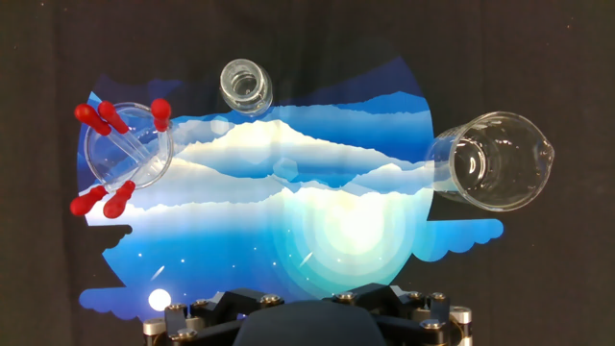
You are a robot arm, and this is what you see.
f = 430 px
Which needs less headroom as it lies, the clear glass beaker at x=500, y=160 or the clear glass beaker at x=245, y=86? the clear glass beaker at x=245, y=86
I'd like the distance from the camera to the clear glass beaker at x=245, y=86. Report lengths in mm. about 385mm
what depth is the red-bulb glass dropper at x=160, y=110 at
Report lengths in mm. about 314mm
